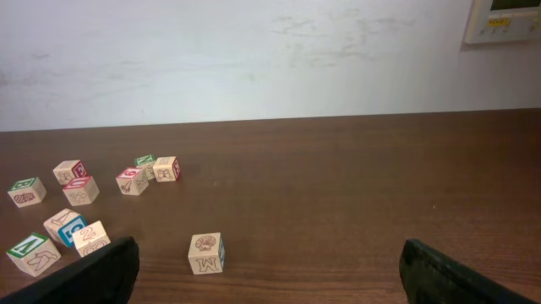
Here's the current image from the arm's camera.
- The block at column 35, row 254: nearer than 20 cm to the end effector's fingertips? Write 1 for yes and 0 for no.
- 0
